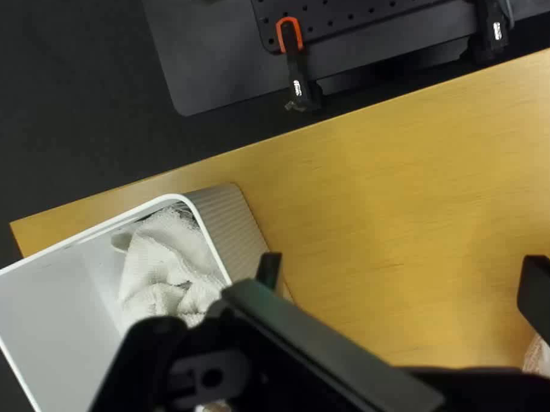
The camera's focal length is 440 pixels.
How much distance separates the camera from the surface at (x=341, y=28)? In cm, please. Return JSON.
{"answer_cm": 51.6}

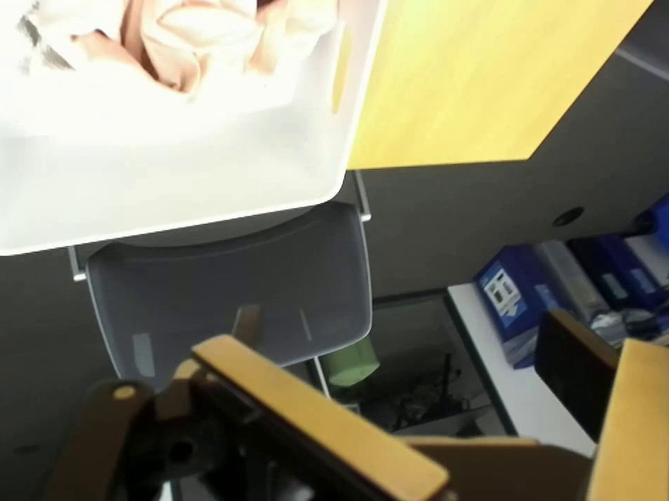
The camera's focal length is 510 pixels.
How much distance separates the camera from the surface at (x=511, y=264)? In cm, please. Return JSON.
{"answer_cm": 390.7}

